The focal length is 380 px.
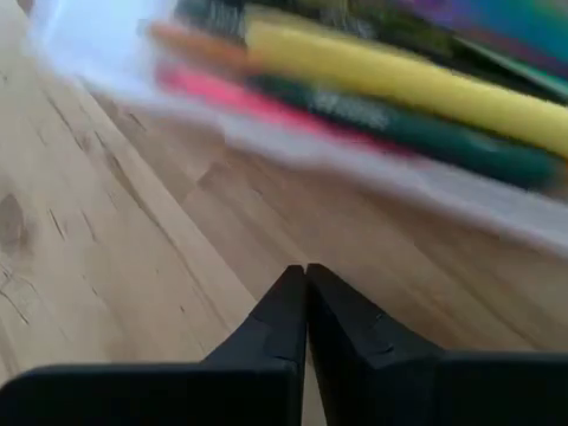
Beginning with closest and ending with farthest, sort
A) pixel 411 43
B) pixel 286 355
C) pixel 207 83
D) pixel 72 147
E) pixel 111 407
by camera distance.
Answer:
pixel 111 407
pixel 286 355
pixel 411 43
pixel 207 83
pixel 72 147

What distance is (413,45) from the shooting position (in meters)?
0.109

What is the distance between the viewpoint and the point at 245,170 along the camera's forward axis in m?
0.128

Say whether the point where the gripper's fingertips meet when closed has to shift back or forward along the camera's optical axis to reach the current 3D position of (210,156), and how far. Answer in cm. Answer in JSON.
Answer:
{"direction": "forward", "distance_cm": 2.6}

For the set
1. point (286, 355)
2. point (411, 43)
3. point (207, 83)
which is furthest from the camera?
point (207, 83)

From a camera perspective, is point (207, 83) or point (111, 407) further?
point (207, 83)

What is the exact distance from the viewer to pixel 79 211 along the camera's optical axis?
15.1cm

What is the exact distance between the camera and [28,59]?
19.2 cm

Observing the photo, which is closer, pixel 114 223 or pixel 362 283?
pixel 362 283

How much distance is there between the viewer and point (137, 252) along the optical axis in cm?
13.5

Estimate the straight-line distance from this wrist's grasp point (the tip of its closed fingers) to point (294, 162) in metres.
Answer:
0.038

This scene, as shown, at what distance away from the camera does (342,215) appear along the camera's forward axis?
0.369 ft

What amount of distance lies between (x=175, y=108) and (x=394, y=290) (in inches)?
4.05

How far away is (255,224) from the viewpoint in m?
0.122

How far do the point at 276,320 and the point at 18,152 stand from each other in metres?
0.169

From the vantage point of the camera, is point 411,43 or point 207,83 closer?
point 411,43

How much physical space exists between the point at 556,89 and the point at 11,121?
220 millimetres

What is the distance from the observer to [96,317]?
0.441 feet

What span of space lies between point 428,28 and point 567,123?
44 millimetres

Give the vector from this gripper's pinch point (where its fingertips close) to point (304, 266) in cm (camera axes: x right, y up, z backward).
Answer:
(-0.1, 0.3, -0.2)

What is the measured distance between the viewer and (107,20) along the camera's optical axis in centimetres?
17.0

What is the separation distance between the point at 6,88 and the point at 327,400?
0.216 metres

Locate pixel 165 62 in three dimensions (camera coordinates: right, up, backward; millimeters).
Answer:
(-47, 59, -149)

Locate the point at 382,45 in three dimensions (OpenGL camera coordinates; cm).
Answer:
(2.8, 4.8, -11.0)

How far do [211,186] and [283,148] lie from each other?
2.8 centimetres

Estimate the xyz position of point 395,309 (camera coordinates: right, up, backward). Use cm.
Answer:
(2.9, -2.5, -10.1)

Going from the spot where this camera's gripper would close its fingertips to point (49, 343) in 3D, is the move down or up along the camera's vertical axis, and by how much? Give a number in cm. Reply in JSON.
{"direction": "down", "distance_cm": 3.0}
